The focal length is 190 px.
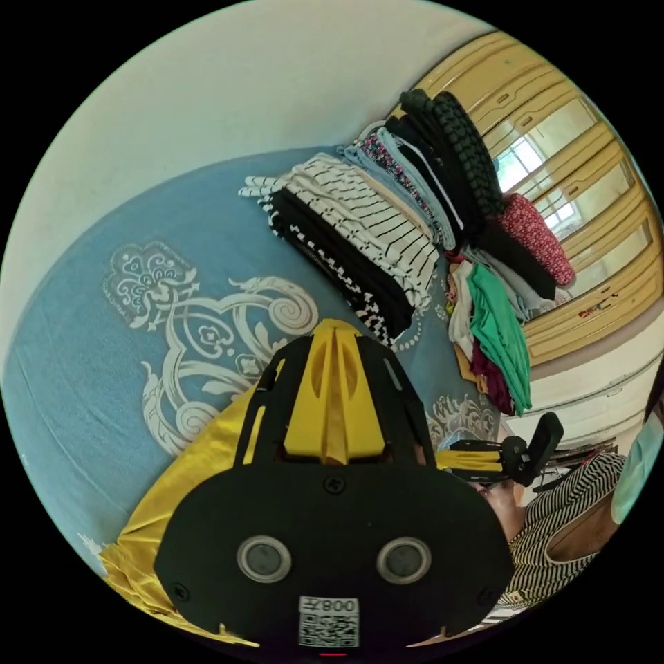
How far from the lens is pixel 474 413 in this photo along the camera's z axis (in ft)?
1.666

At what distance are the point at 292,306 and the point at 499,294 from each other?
723 mm

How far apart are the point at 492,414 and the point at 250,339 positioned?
0.839 m

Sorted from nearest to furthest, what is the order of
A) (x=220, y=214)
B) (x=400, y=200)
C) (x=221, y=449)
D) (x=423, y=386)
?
(x=221, y=449)
(x=220, y=214)
(x=423, y=386)
(x=400, y=200)

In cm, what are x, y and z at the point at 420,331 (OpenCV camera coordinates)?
(23.1, -1.9, 48.5)

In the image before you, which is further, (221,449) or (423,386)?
(423,386)

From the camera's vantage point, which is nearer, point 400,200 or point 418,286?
point 418,286

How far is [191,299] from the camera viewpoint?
0.253 metres

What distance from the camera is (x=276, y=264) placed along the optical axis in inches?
13.66

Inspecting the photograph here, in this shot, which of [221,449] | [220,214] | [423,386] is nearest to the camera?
[221,449]

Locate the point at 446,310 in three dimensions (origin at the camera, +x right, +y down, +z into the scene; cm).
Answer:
(38.3, -9.4, 59.3)

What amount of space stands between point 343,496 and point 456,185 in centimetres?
84.9

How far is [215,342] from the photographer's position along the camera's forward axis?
255mm

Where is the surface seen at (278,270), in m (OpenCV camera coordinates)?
(-0.105, -0.128, 0.345)

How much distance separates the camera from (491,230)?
578 mm

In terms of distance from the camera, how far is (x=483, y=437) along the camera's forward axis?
1.605 feet

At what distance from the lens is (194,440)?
7.64 inches

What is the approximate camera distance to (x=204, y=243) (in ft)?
0.942

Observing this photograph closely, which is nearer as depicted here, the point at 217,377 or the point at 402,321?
the point at 217,377

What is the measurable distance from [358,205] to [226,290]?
392 mm

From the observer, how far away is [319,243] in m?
0.359

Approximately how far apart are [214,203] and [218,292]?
0.239 meters

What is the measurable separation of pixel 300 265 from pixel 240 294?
139 millimetres
